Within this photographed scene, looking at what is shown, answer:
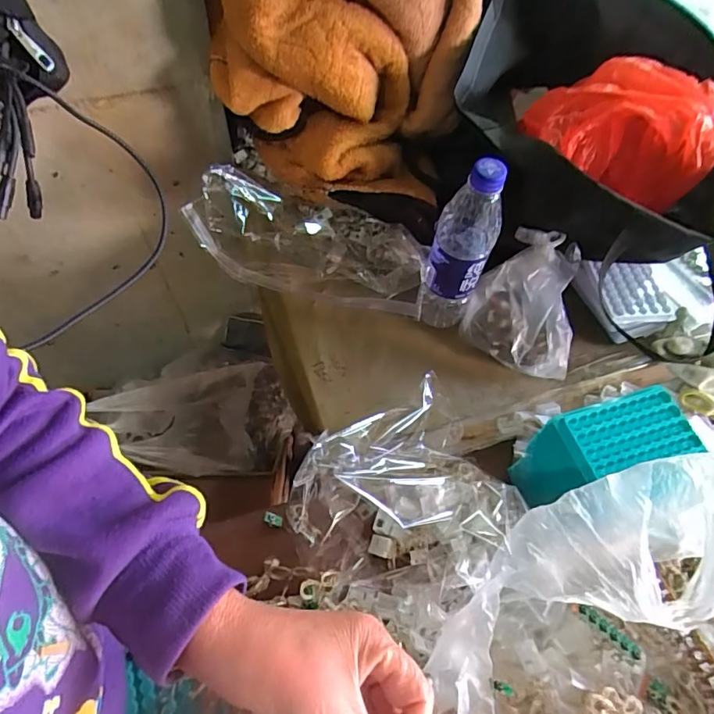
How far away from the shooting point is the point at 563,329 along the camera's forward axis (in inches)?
23.89

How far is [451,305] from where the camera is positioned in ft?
2.144

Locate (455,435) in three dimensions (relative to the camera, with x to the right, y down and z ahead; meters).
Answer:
(0.115, 0.092, 0.587)

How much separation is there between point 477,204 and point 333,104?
0.760ft

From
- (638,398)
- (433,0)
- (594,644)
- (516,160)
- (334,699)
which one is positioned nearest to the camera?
(334,699)

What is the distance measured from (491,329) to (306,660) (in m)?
0.487

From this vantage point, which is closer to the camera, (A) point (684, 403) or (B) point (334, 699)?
(B) point (334, 699)

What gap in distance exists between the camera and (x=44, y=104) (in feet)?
1.927

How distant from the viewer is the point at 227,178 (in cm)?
56.7

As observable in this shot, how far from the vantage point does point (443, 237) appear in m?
0.589

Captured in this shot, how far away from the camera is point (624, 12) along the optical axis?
727 millimetres

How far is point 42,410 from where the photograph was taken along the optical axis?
0.944 feet

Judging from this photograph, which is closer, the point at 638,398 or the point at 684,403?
the point at 638,398

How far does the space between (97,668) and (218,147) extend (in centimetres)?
63.0

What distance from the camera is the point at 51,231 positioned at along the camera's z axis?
2.358 feet

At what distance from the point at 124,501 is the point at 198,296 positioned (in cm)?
69.9

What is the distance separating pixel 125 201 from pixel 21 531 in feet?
1.946

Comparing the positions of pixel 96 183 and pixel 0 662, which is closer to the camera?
pixel 0 662

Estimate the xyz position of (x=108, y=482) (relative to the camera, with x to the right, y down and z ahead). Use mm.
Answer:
(-138, 70, 278)

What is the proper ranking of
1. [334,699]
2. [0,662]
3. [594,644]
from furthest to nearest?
[594,644] > [334,699] > [0,662]

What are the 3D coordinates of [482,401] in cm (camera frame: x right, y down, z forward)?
(15.2, 5.3, 60.4)

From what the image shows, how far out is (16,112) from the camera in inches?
15.10

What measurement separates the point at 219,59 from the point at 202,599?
2.005 feet
